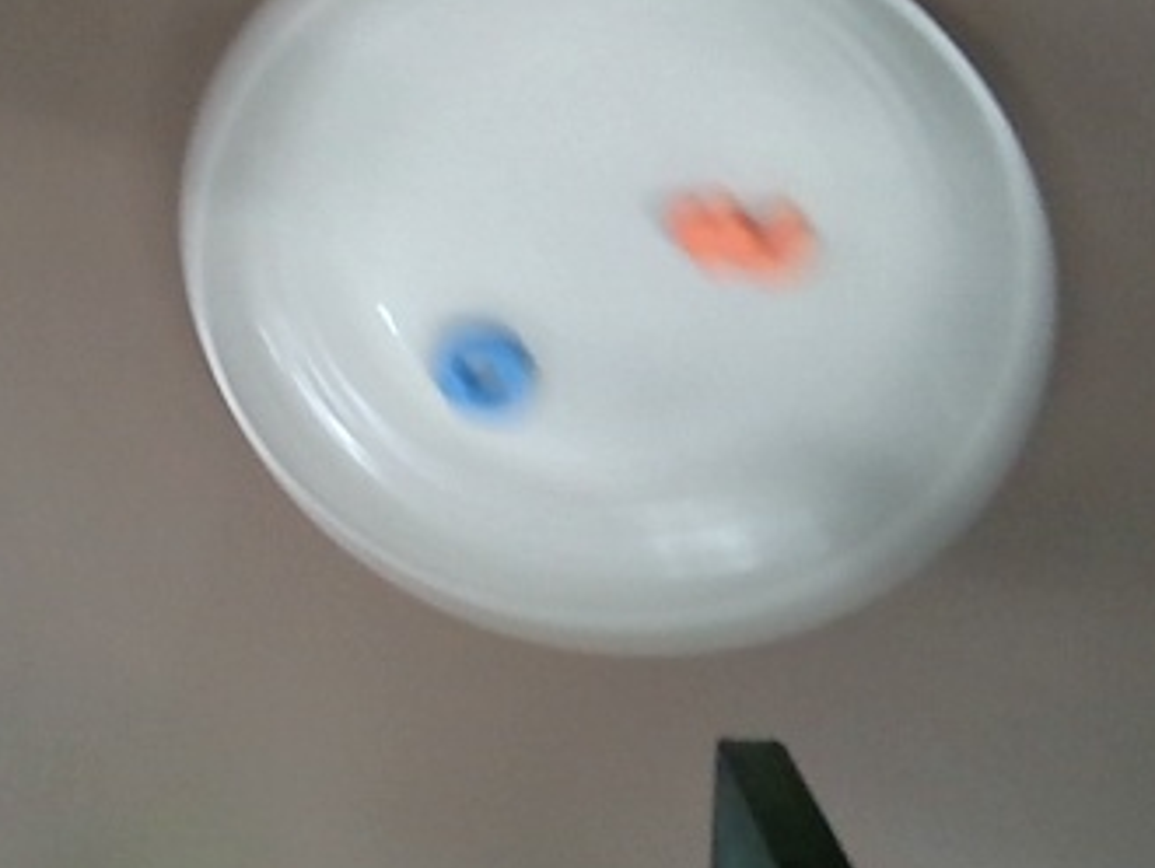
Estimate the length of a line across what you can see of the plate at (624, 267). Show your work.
Actual span ≈ 19.9 cm
Opposite edges: (187, 262), (1051, 262)
Span in the image = 1051 − 187 = 864 px
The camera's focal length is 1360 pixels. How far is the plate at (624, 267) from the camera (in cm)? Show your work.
Distance = focal length × actual span / span in the image = 1360 × 19.9 / 864 = 31.3 cm
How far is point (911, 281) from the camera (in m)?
0.316
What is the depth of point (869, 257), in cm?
31.8
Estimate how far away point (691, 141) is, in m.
0.315
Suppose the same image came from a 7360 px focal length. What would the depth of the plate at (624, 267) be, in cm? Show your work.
Distance = focal length × actual span / span in the image = 7360 × 19.9 / 864 = 169.5 cm
